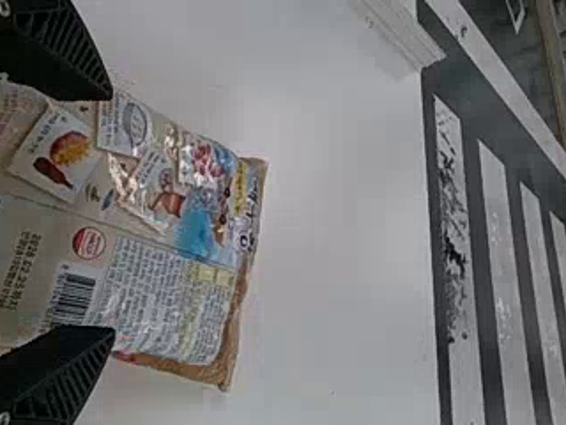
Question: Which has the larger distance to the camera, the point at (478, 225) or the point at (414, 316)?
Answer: point at (478, 225)

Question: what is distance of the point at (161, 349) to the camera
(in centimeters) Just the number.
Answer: 21

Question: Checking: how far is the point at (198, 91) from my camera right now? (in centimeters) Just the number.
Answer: 31

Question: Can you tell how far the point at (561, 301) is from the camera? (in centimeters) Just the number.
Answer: 392

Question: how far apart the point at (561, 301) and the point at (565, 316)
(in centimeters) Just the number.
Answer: 14

